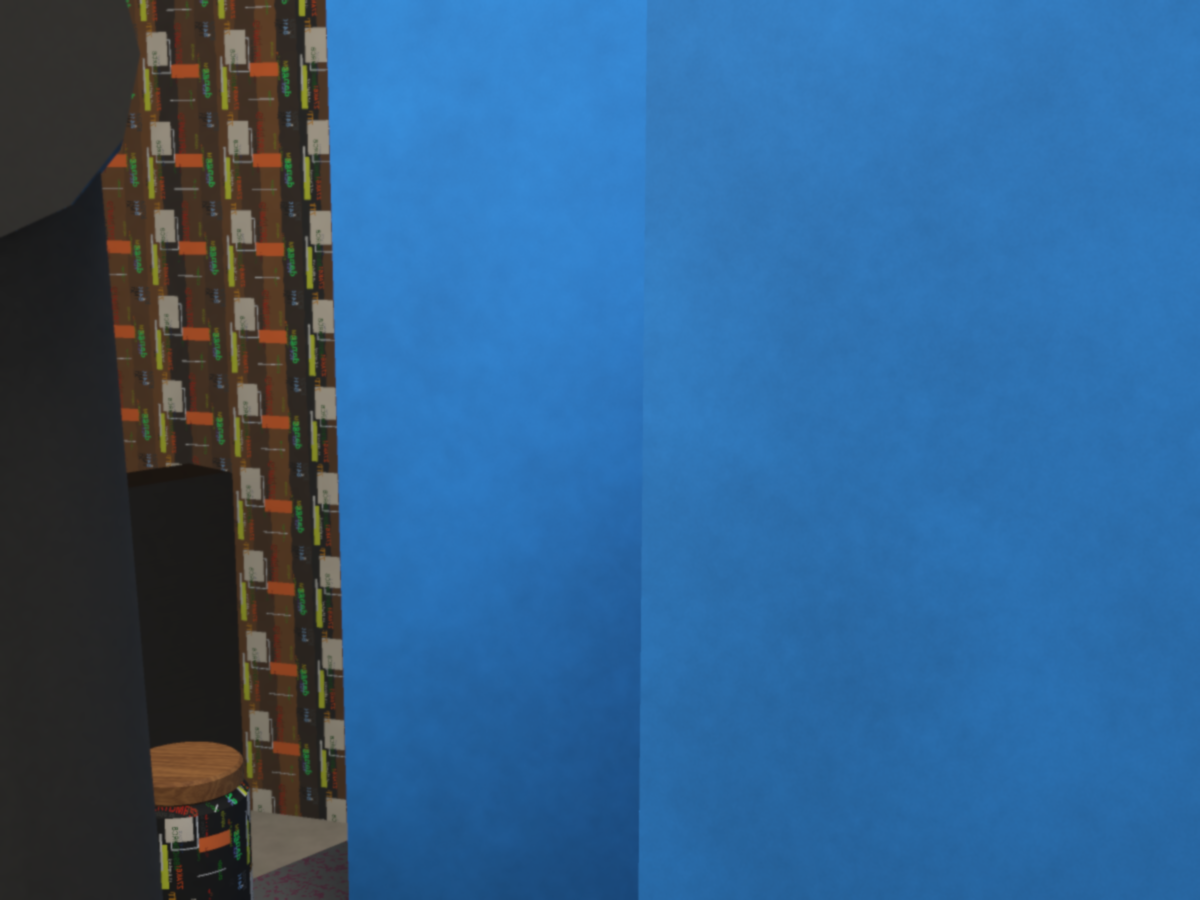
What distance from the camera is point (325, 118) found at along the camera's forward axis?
10.325 feet

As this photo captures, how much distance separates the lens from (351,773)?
3.005ft

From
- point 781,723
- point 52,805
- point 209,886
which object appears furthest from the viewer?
point 209,886

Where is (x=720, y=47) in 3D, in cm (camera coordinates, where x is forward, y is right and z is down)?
(42.8, 3.5, -11.6)

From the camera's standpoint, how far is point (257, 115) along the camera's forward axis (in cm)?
319.0

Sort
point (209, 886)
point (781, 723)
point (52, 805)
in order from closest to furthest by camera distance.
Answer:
point (52, 805) → point (781, 723) → point (209, 886)

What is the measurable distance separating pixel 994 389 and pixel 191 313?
10.161ft

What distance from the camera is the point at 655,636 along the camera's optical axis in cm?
46.7

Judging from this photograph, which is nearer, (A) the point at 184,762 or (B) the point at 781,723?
(B) the point at 781,723

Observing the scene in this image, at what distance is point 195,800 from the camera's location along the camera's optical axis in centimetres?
86.8

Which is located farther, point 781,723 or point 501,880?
point 501,880

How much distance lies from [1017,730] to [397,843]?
0.582m

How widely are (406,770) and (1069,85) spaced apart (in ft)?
2.118

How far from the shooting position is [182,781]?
86.7 cm

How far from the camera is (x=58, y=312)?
0.831 ft

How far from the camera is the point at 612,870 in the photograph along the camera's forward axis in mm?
883

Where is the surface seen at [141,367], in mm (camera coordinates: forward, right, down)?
(3370, -1041, -187)

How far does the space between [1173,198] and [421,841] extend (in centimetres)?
66.9

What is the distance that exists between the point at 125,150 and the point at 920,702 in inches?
124.95

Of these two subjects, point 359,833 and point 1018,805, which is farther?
point 359,833

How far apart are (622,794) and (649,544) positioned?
17.51 inches

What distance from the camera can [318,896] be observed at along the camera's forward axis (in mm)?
1034

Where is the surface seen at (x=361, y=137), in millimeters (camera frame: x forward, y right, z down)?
(847, -136, -178)
